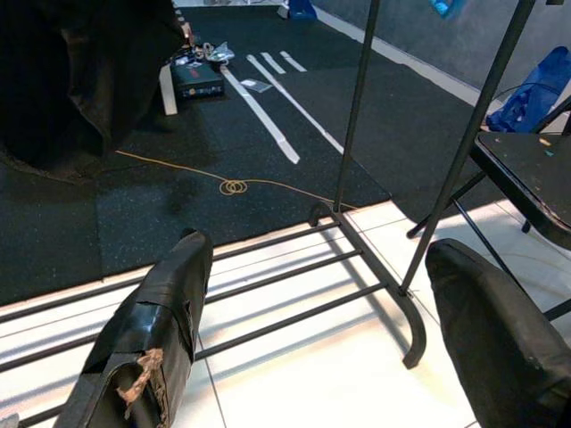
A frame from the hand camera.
[INFO] front-most of the point at column 281, row 332, the point at column 109, row 212: the point at column 281, row 332
[INFO] the point at column 26, row 256 distance to camera: 35.4 inches
[INFO] range to the point at column 483, row 236: 36.1 inches
